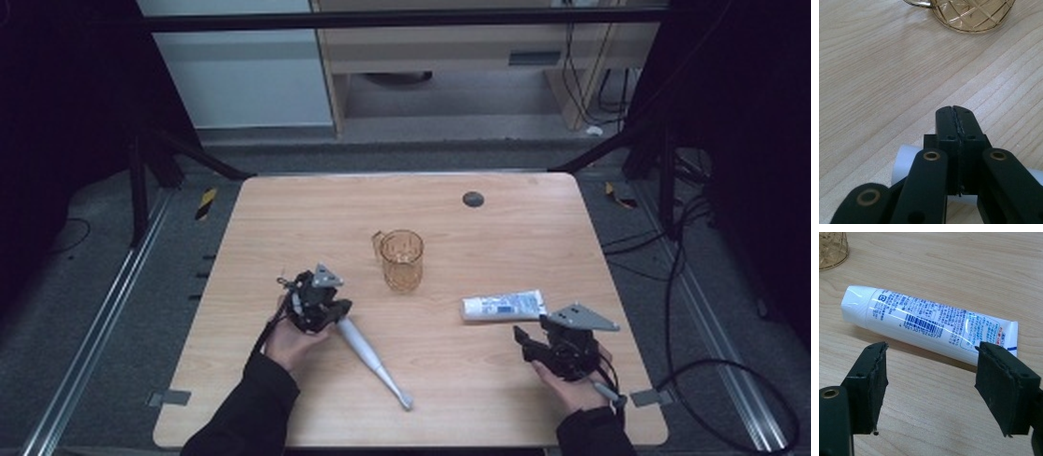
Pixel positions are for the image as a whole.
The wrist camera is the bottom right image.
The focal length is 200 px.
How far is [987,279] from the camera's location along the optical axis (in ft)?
0.802

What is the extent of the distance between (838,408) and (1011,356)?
0.070m

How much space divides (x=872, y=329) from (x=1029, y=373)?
0.441 feet

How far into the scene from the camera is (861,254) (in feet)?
0.894

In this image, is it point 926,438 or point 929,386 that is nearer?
point 926,438

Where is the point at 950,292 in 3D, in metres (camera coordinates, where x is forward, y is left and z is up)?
(0.230, -0.021, 0.058)

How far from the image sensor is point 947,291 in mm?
232

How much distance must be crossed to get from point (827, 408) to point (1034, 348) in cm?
18.0

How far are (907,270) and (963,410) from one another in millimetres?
181

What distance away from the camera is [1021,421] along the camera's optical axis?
0.077 m

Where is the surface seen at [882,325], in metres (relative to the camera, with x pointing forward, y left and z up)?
(0.169, 0.041, 0.015)

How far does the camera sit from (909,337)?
16.9cm

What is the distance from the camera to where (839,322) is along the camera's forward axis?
20.1 cm

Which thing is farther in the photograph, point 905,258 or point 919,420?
point 905,258

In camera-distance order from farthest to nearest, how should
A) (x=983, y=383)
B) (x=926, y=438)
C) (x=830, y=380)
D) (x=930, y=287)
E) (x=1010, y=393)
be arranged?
(x=930, y=287)
(x=830, y=380)
(x=926, y=438)
(x=983, y=383)
(x=1010, y=393)

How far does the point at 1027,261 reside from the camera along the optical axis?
26.7cm

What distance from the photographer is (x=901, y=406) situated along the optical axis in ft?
0.506
